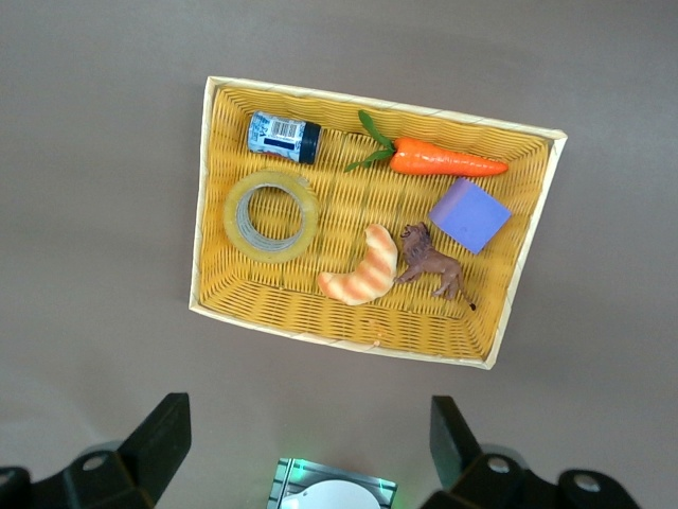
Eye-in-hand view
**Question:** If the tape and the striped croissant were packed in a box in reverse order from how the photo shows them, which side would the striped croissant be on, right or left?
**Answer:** left

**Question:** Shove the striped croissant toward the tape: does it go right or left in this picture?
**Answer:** left

